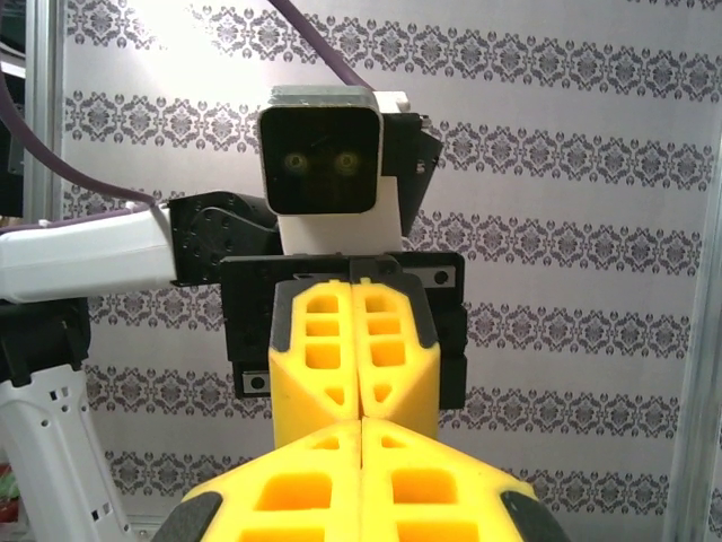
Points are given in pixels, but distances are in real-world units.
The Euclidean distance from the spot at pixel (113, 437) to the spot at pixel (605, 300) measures 31.5 in.
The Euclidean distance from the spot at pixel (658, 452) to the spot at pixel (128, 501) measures 33.9 in.
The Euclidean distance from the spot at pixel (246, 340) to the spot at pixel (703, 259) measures 31.2 in.
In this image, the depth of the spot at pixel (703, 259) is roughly 27.6 in.
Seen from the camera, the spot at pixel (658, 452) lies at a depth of 28.7 in.
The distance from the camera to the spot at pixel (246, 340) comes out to 7.0 in.
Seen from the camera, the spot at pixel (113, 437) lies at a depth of 26.7 in.
